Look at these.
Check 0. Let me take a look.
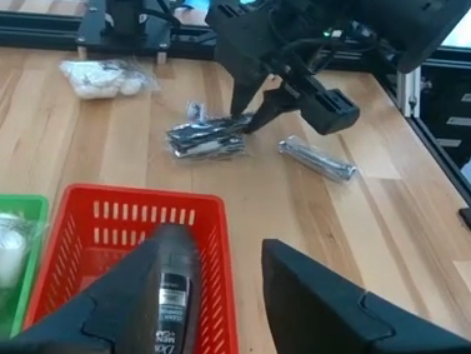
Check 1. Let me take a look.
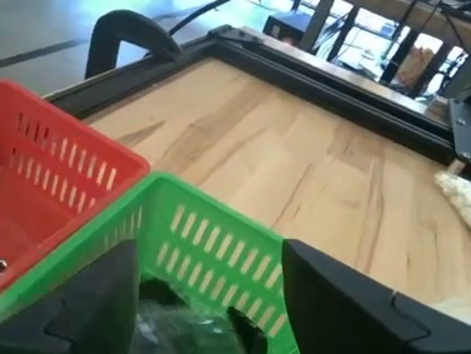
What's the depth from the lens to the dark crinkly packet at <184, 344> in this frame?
~16.3 centimeters.
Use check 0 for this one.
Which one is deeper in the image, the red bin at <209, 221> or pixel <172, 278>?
The red bin at <209, 221>.
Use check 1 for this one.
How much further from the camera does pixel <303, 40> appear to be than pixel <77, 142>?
~157.6 centimeters.
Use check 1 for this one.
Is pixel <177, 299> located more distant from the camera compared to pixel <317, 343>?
Yes.
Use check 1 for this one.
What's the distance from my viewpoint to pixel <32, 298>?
~13.6 centimeters.
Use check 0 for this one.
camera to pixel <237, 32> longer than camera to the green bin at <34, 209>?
Yes.
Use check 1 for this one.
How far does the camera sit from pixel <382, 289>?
~8.0 centimeters.
